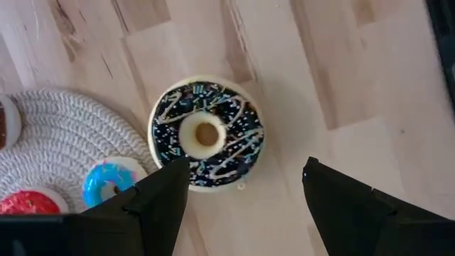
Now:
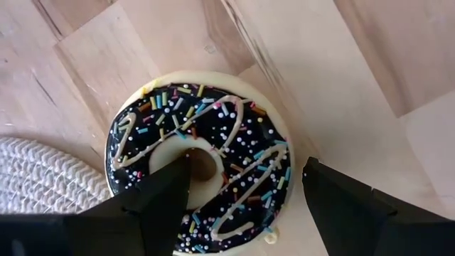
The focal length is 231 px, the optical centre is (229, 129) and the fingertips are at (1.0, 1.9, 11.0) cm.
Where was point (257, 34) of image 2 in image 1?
[256, 62]
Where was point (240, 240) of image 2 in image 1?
[227, 181]
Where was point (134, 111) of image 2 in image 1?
[181, 91]
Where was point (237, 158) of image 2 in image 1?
[235, 132]
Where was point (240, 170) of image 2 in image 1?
[236, 138]
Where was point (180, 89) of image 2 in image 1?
[211, 86]
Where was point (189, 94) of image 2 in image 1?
[216, 90]
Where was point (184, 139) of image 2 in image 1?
[206, 114]
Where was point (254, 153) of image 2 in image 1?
[245, 130]
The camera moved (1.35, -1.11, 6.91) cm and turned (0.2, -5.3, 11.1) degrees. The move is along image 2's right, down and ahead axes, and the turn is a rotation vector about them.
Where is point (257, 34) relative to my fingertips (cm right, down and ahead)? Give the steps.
Same point in image 1: (256, 62)
Lens distortion: small
With the camera's turn undone = (256, 62) rotated by (-0.2, 5.3, -11.1) degrees = (264, 56)
Disparity in y = 56 − 34 = 22 px
Pixels from centre = 56 − 129 = -73 px
Depth = (focal length × move down − pixels from centre × move ahead) / disparity = (231 × (-1.11) − (-73) × 6.91) / 22 = (-256.41 − (-504.43)) / 22 = 248.02 / 22 = 11.3 cm
Right of the camera = (x − centre x) × depth / focal length = (257 − 229) × 11.3 / 231 = 1.4 cm
Down from the camera = (y − centre y) × depth / focal length = (34 − 129) × 11.3 / 231 = -4.6 cm
From the fingertips = (right, down, depth) − fingertips = (1.4, -4.6, 11.3) − (1.0, 1.9, 11.0) = (0.4, -6.5, 0.3) cm
Would closing now pinch that exact spot? no
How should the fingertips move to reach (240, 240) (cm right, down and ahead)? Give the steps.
Same point in image 1: (227, 181)
Lens distortion: small
With the camera's turn undone = (227, 181) rotated by (-0.2, 5.3, -11.1) degrees = (259, 179)
Disparity in y = 179 − 240 = -61 px
Pixels from centre = 179 − 129 = 50 px
Depth = (focal length × move down − pixels from centre × move ahead) / disparity = (231 × (-1.11) − 50 × 6.91) / (-61) = (-256.41 − 345.5) / (-61) = -601.91 / (-61) = 9.9 cm
Right of the camera = (x − centre x) × depth / focal length = (240 − 229) × 9.9 / 231 = 0.5 cm
Down from the camera = (y − centre y) × depth / focal length = (240 − 129) × 9.9 / 231 = 4.8 cm
From the fingertips = (right, down, depth) − fingertips = (0.5, 4.8, 9.9) − (1.0, 1.9, 11.0) = (-0.5, 2.9, -1.1) cm
Would closing now pinch that exact spot? no
